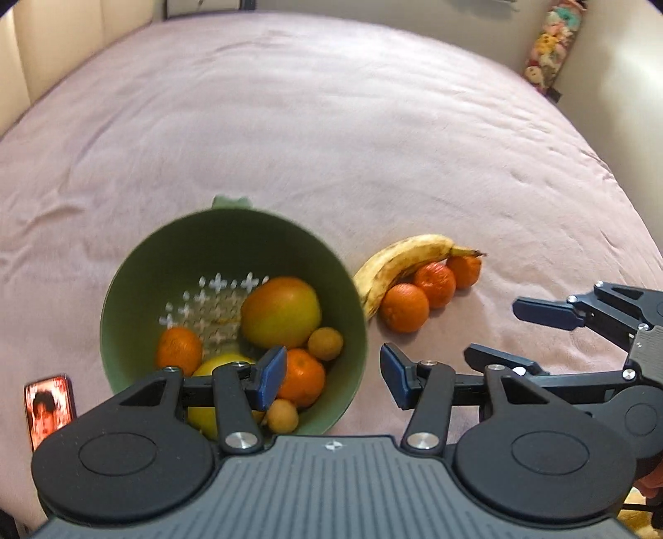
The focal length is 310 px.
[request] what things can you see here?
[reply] a green colander, assorted round fruits, bananas, a phone-like object with a lit picture, and black and grey gripper parts.
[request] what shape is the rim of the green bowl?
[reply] round, like a circle
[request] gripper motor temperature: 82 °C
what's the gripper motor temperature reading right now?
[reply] 82 °C
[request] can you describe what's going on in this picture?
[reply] a robot gripper is over a pale pink fabric surface, with a green colander holding some fruit and more fruit lying next to it.
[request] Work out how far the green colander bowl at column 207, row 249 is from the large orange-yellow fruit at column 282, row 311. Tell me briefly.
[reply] It comes to 9 centimeters.
